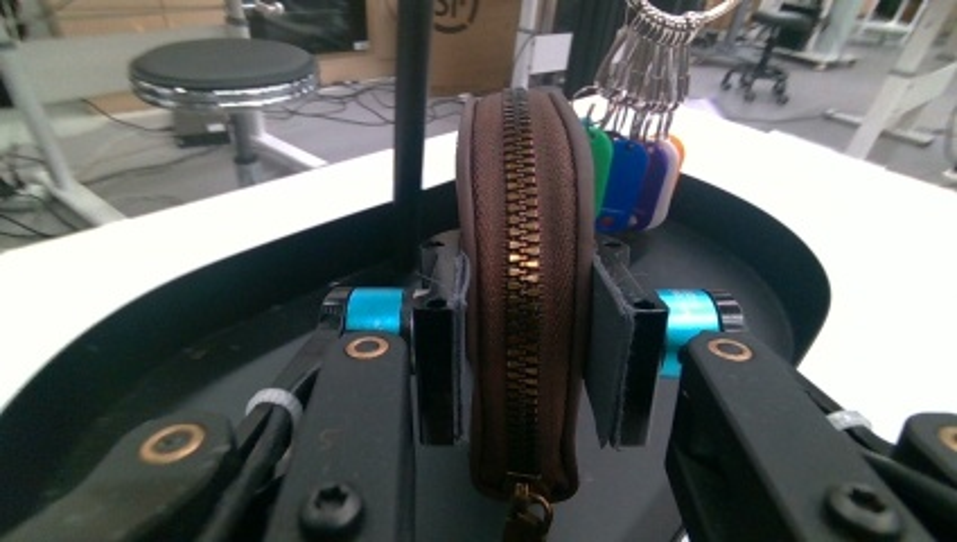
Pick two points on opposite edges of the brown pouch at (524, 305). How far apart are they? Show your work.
Real span ≈ 8.0 cm
Edge pixels: (524, 91), (524, 488)
Apparent span = 488 - 91 = 397 px
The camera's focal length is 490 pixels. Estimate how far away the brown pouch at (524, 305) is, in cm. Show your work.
Distance = focal length * real span / apparent span = 490 * 8.0 / 397 = 9.9 cm
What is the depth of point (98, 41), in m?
1.252
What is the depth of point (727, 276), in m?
0.233
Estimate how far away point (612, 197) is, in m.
0.228
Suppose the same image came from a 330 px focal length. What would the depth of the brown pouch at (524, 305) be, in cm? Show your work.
Distance = focal length * real span / apparent span = 330 * 8.0 / 397 = 6.6 cm
